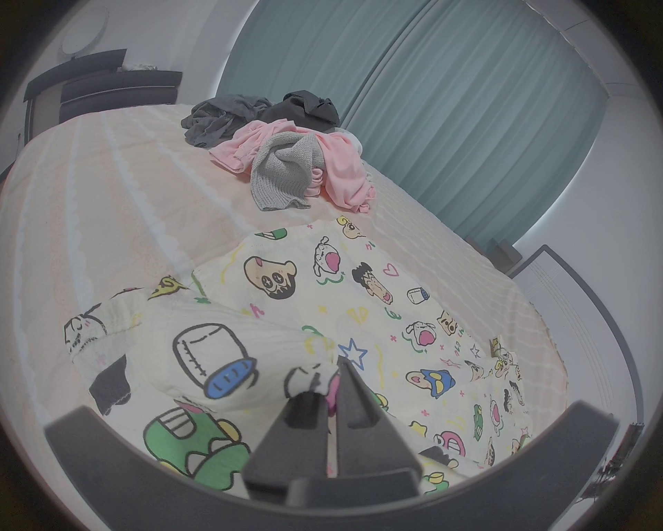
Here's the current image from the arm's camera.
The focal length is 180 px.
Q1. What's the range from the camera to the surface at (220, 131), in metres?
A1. Approx. 0.264 m

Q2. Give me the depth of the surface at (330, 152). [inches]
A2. Approx. 10.5 in

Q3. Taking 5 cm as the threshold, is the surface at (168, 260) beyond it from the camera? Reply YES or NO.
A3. YES

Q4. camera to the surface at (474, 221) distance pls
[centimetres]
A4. Approx. 122.6 cm

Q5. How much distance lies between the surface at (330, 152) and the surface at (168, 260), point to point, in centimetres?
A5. Approx. 27.1 cm

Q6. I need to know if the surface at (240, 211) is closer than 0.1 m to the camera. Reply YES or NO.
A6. NO

